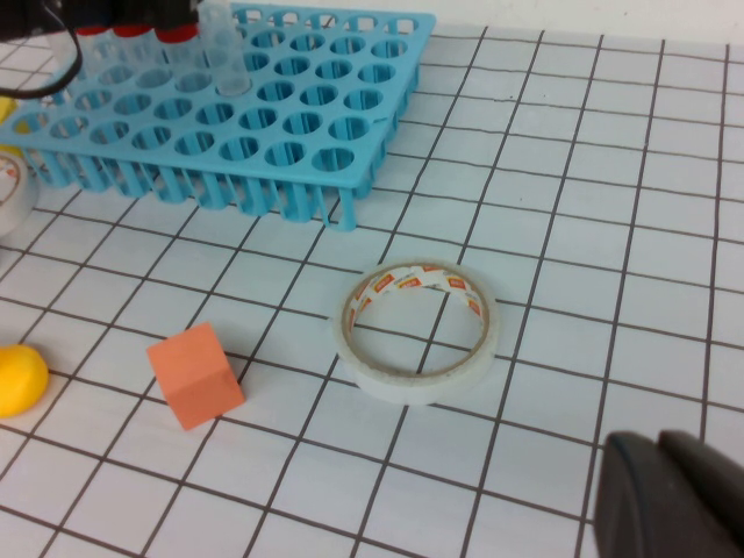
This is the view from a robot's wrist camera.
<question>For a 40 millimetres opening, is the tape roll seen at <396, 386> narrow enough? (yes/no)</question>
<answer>no</answer>
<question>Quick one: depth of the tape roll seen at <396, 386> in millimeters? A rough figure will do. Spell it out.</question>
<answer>three hundred seventy millimetres</answer>
